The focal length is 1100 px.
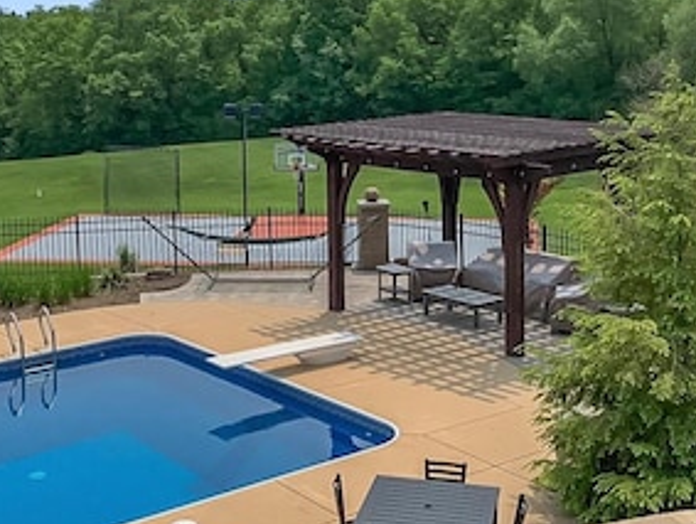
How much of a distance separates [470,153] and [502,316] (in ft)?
9.77

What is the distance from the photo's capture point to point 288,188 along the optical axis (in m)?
37.3

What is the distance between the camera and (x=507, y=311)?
46.6ft

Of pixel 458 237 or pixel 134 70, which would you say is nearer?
pixel 458 237

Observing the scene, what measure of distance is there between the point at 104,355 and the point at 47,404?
6.20 ft

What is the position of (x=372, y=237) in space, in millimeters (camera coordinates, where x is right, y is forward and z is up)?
(434, 19789, 459)

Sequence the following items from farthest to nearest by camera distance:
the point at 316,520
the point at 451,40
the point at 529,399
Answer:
the point at 451,40
the point at 529,399
the point at 316,520

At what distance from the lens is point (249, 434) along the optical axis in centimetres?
1239

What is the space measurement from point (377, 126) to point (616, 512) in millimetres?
8730

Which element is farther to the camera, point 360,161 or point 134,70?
point 134,70

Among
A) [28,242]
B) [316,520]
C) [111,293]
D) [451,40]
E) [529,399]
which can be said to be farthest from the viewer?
[451,40]

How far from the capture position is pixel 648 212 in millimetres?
9032

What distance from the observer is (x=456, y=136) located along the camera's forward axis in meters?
15.1

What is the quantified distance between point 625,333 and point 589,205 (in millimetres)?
1309

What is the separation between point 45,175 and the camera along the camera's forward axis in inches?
1634

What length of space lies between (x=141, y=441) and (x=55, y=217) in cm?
2111

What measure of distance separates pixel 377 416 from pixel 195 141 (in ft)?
151

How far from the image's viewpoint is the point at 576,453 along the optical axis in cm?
933

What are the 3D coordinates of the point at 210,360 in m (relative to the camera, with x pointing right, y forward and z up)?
(-1.81, 14.54, -1.27)

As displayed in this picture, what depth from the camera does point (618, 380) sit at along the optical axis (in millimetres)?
8973

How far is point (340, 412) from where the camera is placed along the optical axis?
12.5m

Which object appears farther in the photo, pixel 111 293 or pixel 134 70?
pixel 134 70

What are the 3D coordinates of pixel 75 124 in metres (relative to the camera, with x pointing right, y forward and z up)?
(-14.41, 56.85, 7.25)
